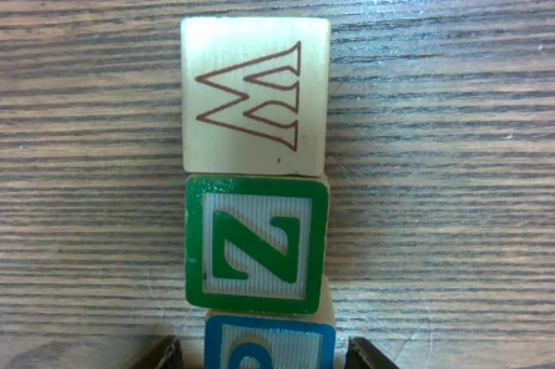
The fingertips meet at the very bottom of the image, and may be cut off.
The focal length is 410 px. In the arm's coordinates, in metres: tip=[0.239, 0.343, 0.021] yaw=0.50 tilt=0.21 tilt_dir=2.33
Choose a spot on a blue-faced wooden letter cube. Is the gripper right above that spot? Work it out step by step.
Blue-faced wooden letter cube: at (270, 354)
Where the gripper would land: (261, 359)
Error right in the image ~ 0.002 m
Error up in the image ~ 0.002 m
Image right, in the arm's axes = (cos(yaw), sin(yaw)) = (cos(0.50), sin(0.50)) = (0.878, 0.479)
Image up, in the arm's axes = (-sin(yaw), cos(yaw)) = (-0.479, 0.878)
Move = error right * image right + error up * image up = 0.002 * (0.878, 0.479) + 0.002 * (-0.479, 0.878) = (0.001, 0.003) m
New position = tip + move = (0.239, 0.343) + (0.001, 0.003) = (0.240, 0.346) m
Distance to move = sqrt(0.001**2 + 0.003**2) = 0.003 m
Lined up (within 0.02 m)? 0.003 < 0.02, so yes
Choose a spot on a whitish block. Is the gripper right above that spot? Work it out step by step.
Whitish block: at (256, 59)
Where the gripper would land: (261, 359)
Error right in the image ~ 0.000 m
Error up in the image ~ 0.066 m
Image right, in the arm's axes = (cos(yaw), sin(yaw)) = (cos(0.50), sin(0.50)) = (0.878, 0.479)
Image up, in the arm's axes = (-sin(yaw), cos(yaw)) = (-0.479, 0.878)
Move = error right * image right + error up * image up = 0.000 * (0.878, 0.479) + 0.066 * (-0.479, 0.878) = (-0.032, 0.058) m
New position = tip + move = (0.239, 0.343) + (-0.032, 0.058) = (0.207, 0.401) m
Distance to move = sqrt((-0.032)**2 + 0.058**2) = 0.066 m
Lined up (within 0.02 m)? 0.066 >= 0.02, so no
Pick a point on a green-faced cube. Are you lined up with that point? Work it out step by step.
Green-faced cube: at (256, 217)
Where the gripper would land: (261, 359)
Error right in the image ~ -0.001 m
Error up in the image ~ 0.034 m
Image right, in the arm's axes = (cos(yaw), sin(yaw)) = (cos(0.50), sin(0.50)) = (0.878, 0.479)
Image up, in the arm's axes = (-sin(yaw), cos(yaw)) = (-0.479, 0.878)
Move = error right * image right + error up * image up = -0.001 * (0.878, 0.479) + 0.034 * (-0.479, 0.878) = (-0.017, 0.029) m
New position = tip + move = (0.239, 0.343) + (-0.017, 0.029) = (0.222, 0.372) m
Distance to move = sqrt((-0.017)**2 + 0.029**2) = 0.034 m
Lined up (within 0.02 m)? 0.034 >= 0.02, so no
